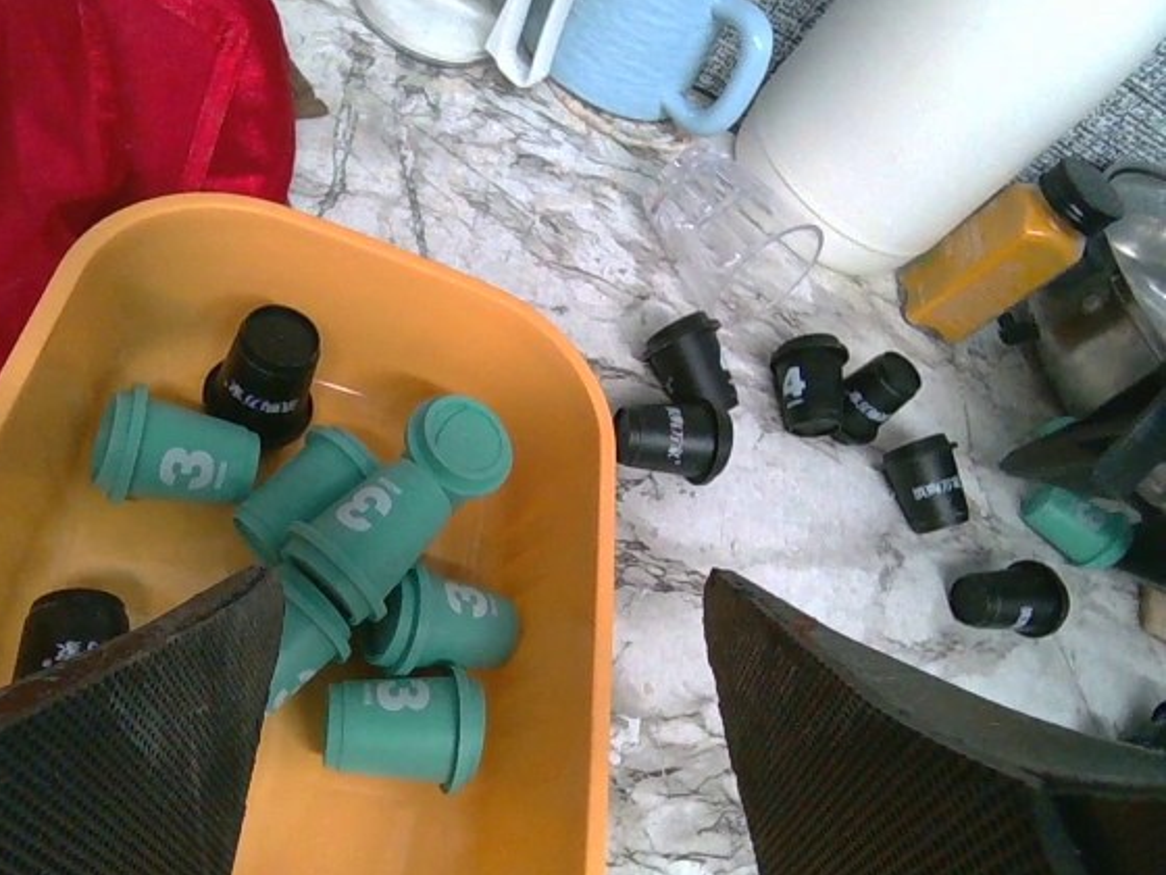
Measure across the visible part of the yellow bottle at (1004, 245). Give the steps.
Real size: about 5.3 cm
Opposite edges: (979, 209), (1034, 288)
Size in the image = sqrt((1034 - 979)^2 + (288 - 209)^2) = 96 px
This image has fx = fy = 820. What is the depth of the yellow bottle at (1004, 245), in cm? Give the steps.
Distance = focal length * real size / size in the image = 820 * 5.3 / 96 = 45.3 cm
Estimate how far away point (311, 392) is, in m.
0.268
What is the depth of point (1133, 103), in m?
0.524
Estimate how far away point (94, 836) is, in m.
0.083
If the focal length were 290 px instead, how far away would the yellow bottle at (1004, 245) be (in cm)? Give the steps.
Distance = focal length * real size / size in the image = 290 * 5.3 / 96 = 16.0 cm
